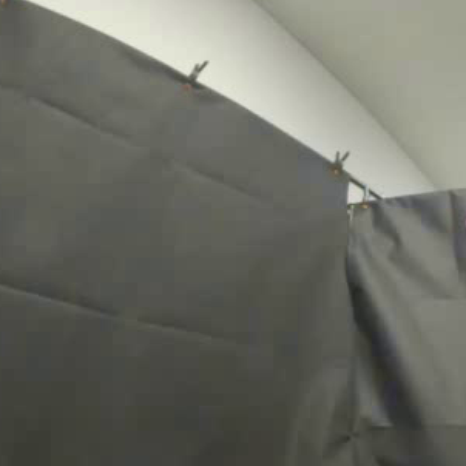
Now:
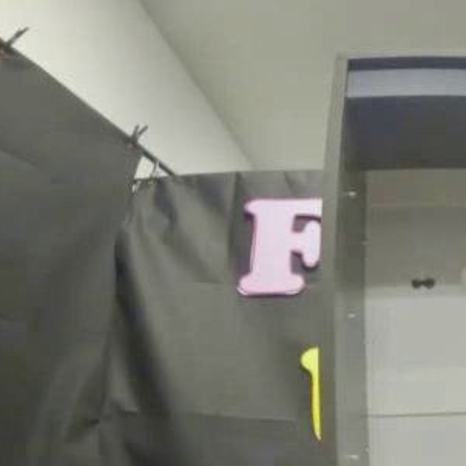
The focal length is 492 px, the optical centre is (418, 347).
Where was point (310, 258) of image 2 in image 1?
out of view
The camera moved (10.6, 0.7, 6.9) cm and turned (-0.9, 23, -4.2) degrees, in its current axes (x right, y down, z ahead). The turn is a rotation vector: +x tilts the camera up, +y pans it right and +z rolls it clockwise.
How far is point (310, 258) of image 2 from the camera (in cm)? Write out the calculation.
In image 1: out of view, so can't triangulate
Depth by eye ≈ 123.8 cm
